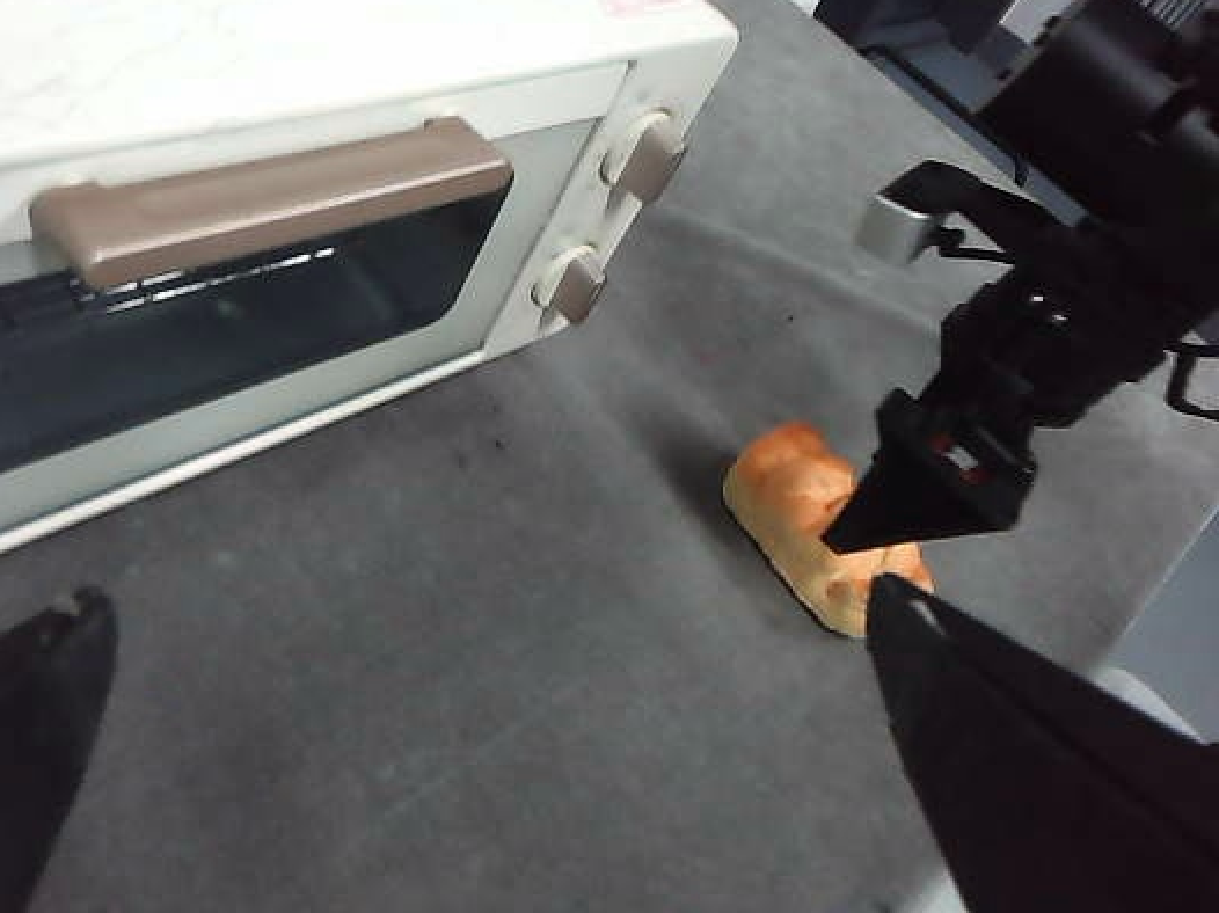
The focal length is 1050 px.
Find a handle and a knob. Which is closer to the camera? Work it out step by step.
Handle: pixel (135, 230), depth ≈ 24.4 cm
Knob: pixel (573, 281), depth ≈ 46.7 cm
Comparison: 24.4 < 46.7
Closer to the camera: handle
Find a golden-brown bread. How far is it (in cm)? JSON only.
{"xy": [789, 483], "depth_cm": 50.1}
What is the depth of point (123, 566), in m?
0.396
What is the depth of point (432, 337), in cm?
45.3
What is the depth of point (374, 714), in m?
0.392
